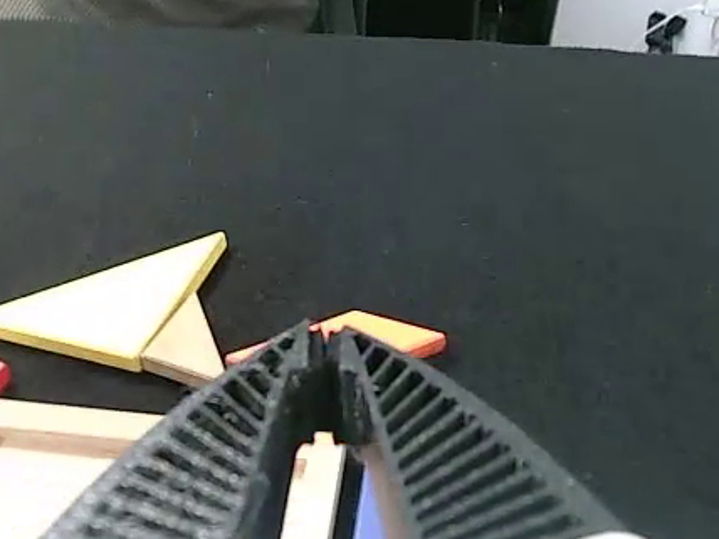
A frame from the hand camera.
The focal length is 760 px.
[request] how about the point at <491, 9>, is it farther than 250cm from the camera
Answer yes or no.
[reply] No.
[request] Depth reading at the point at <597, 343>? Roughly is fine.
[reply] 26cm.
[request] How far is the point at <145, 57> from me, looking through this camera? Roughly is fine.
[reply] 42cm.
